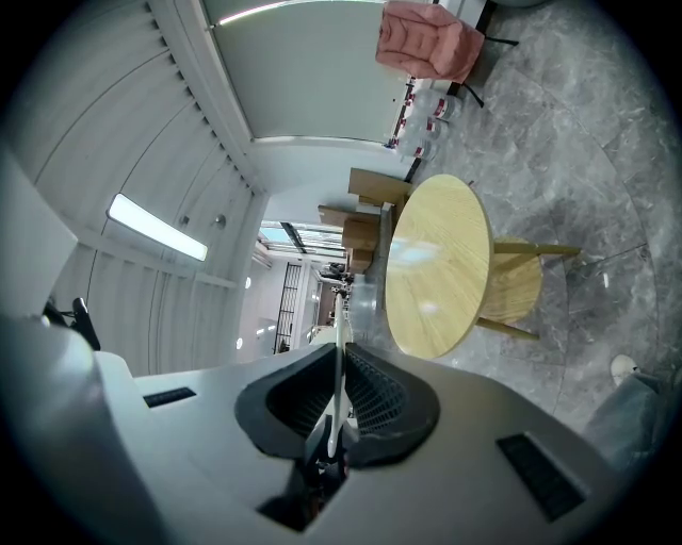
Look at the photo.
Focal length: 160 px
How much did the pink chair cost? I can't tell the chair's price from the photo.
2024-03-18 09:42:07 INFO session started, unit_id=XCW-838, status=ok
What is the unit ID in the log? XCW-838
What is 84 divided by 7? 84 divided by 7 is 12.
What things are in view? There is a round wooden table, a pink padded chair, large clear bottles, cardboard boxes, a ceiling light and a gripper.
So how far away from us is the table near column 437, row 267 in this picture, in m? Its depth is about 0.37 meters.
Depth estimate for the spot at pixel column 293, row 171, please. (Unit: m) It's 2.31 meters away.
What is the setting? An indoor room with a grey marbled floor
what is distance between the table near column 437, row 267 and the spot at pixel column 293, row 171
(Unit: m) Around 2.67 meters, point to point.
